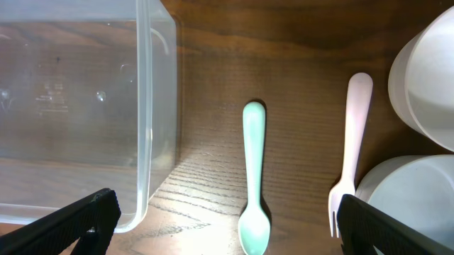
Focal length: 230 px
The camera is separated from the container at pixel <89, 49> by 9.7 inches.
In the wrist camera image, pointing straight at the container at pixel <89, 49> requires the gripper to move up.
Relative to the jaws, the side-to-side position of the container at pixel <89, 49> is 5.8 inches to the left.
